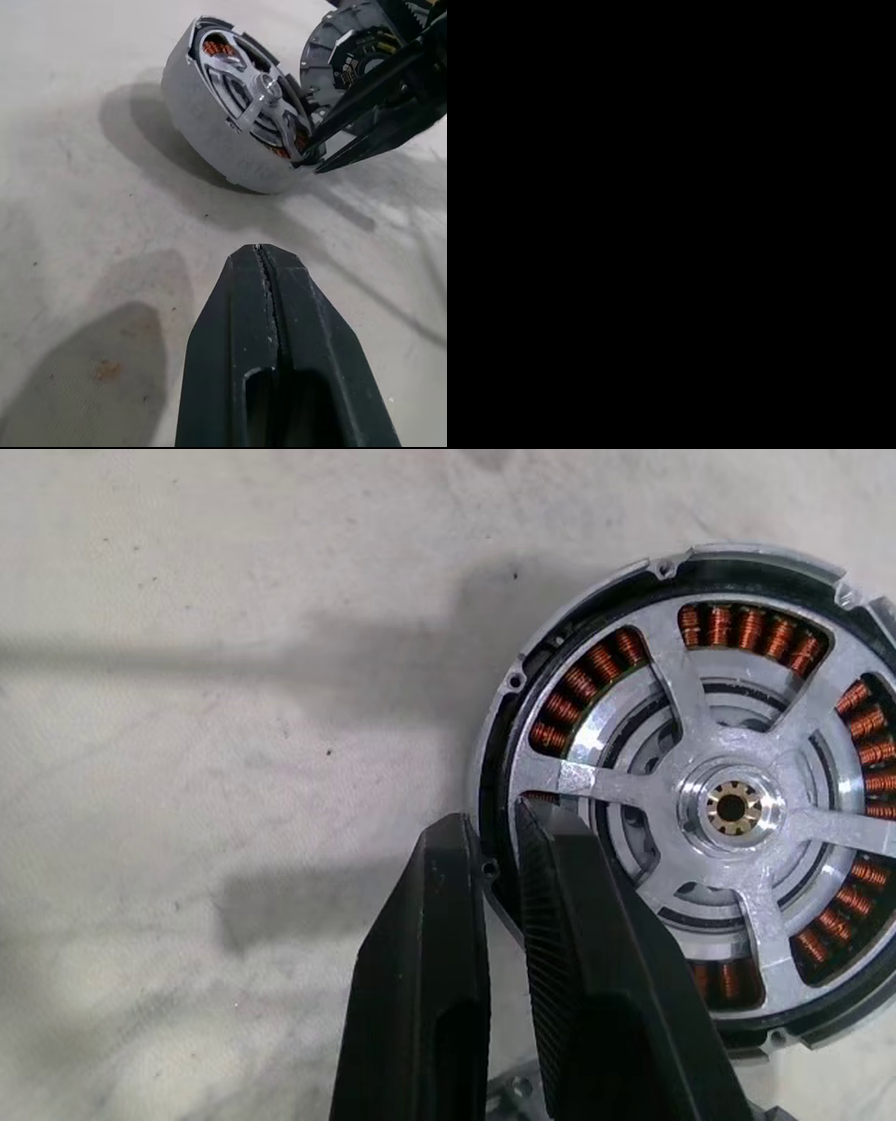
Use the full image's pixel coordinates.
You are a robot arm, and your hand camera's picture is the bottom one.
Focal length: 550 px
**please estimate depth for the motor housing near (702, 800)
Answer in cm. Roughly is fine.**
10 cm

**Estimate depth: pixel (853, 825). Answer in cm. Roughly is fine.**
10 cm

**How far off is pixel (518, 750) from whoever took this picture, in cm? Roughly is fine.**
10 cm

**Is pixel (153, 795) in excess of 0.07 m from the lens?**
yes

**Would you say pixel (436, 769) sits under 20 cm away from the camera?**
yes

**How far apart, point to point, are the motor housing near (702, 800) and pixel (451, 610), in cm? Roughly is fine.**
7 cm

